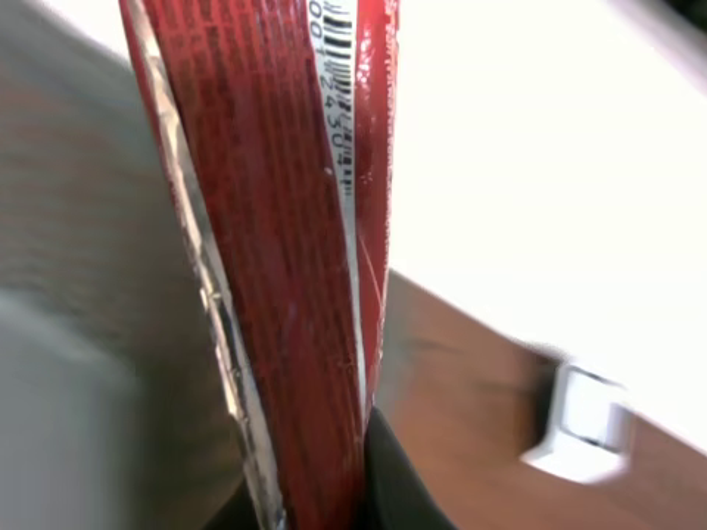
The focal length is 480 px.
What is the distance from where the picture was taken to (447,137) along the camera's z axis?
0.48 metres

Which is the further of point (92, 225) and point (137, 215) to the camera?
point (137, 215)

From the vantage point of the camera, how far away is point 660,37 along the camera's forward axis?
41.4cm

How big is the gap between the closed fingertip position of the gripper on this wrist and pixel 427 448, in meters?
0.50

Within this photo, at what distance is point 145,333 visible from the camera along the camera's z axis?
1.432 feet

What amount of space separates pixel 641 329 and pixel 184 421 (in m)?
0.55

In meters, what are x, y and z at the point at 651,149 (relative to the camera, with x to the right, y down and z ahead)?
(0.271, -0.106, 0.448)

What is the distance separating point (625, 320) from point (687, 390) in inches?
7.28

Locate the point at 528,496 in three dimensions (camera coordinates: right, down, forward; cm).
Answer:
(21.1, 28.2, 58.9)

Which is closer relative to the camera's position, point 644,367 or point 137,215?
point 137,215

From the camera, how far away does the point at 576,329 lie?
64.2 centimetres

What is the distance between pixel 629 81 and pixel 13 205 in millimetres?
552

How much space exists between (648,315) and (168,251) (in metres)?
0.57

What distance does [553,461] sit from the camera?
580mm

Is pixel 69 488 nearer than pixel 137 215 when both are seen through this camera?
Yes

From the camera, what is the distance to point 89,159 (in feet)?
1.62

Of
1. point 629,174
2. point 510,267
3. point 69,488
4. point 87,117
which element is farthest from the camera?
point 510,267

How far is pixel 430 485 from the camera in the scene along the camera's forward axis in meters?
0.53

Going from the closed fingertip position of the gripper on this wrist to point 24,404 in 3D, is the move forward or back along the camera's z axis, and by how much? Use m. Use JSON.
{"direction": "forward", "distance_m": 0.247}

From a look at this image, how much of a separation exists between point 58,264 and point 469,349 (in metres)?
0.51

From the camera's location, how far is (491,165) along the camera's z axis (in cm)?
49.1

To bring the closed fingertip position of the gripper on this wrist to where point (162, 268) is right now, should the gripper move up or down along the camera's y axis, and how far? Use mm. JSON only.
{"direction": "up", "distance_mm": 30}

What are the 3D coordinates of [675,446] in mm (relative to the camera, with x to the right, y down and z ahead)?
(518, 294, 793)

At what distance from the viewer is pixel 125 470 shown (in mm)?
372

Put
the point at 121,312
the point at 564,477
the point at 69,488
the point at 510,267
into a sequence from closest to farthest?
the point at 69,488 → the point at 121,312 → the point at 510,267 → the point at 564,477

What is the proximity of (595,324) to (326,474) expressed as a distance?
2.118 feet

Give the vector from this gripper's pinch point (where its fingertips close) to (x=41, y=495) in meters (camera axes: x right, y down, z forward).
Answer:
(-0.213, 0.129, 0.227)
